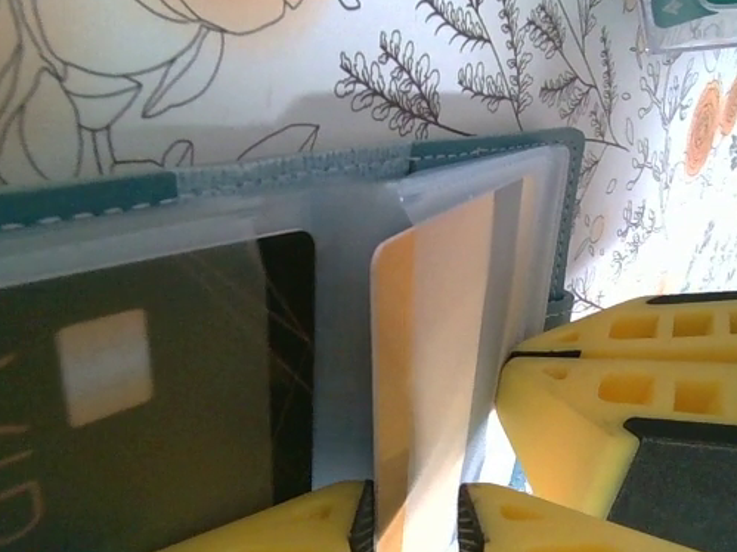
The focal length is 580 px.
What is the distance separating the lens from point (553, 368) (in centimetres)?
11.7

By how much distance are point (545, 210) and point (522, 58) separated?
0.105ft

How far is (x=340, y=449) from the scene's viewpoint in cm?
8.8

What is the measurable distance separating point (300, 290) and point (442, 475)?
0.054 m

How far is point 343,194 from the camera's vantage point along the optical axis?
3.00 inches

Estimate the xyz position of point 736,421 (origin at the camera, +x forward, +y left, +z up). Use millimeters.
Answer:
(88, -60, -24)

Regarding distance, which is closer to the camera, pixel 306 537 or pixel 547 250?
pixel 306 537

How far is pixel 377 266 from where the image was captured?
72 mm

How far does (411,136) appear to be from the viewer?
0.101 m

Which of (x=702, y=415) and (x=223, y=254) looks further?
(x=702, y=415)

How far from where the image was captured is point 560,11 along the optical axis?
124mm

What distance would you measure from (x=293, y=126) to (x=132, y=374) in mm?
40

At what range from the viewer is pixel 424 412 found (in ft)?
0.311

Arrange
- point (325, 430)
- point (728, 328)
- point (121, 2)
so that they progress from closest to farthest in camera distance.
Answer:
1. point (121, 2)
2. point (325, 430)
3. point (728, 328)

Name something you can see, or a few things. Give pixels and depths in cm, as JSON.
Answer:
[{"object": "gold card", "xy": [426, 341], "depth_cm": 8.9}, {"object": "black card", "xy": [108, 385], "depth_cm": 6.0}]

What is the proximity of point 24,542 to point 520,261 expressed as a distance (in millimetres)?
92

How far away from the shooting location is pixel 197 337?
67 mm

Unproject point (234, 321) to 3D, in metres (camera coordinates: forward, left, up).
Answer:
(0.070, 0.016, -0.005)
